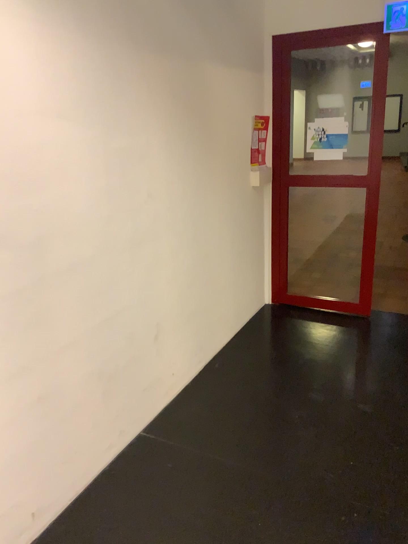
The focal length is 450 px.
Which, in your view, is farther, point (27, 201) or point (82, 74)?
point (82, 74)

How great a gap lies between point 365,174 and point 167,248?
1.74 metres

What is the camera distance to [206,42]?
259 centimetres

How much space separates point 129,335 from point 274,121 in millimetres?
2105

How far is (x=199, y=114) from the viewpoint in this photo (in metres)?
2.61

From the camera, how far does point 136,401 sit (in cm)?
233

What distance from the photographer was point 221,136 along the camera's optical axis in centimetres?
289

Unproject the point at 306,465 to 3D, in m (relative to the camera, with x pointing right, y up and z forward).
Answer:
(0.47, -0.91, 2.07)

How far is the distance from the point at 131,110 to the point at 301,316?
2256mm

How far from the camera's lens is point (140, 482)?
2.01 m

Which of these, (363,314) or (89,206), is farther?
(363,314)

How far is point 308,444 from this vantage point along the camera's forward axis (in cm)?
221

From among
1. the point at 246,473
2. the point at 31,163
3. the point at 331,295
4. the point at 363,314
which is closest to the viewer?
the point at 31,163

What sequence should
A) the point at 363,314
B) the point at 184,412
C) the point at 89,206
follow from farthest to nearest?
the point at 363,314, the point at 184,412, the point at 89,206

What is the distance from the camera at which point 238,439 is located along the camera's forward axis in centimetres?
227

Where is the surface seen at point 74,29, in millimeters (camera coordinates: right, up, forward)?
(-478, 878, 1685)

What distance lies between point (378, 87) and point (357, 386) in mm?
2019

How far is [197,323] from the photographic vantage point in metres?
2.86

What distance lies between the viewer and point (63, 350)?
181cm

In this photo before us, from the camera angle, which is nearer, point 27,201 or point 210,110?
point 27,201

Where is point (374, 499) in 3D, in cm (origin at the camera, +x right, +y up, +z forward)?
(71, -97, 188)

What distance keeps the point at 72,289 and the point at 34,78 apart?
0.79 meters

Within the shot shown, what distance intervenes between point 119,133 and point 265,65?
1.82 m
